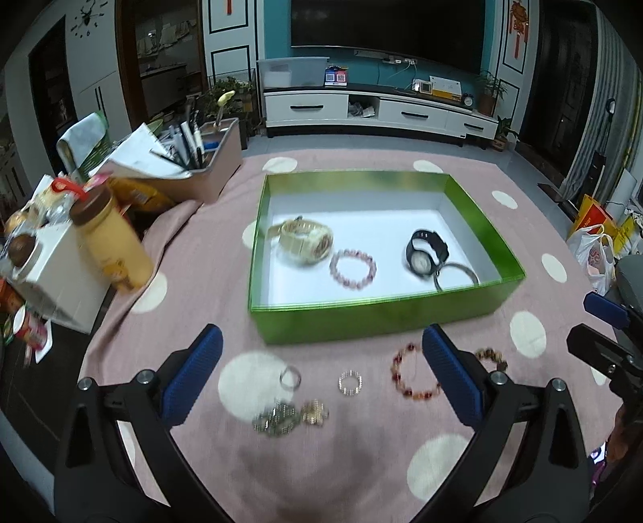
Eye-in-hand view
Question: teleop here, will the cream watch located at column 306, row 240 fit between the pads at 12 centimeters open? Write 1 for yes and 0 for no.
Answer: 1

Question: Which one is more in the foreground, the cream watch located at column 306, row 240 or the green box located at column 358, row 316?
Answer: the green box

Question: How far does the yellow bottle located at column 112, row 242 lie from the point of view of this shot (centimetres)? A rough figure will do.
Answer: 21 centimeters

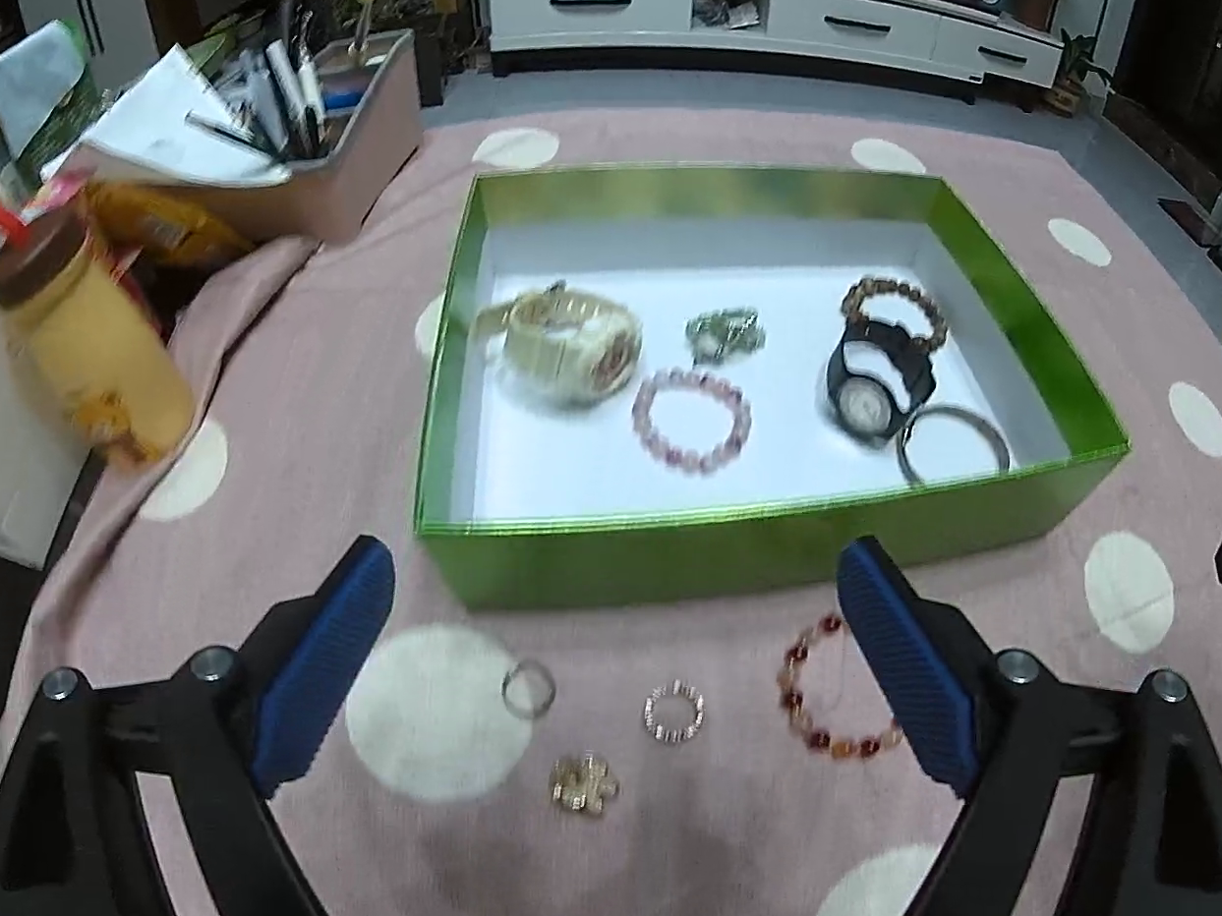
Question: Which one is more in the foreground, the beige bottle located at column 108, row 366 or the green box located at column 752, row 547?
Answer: the green box

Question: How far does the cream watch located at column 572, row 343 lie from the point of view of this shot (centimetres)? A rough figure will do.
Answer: 26 centimeters

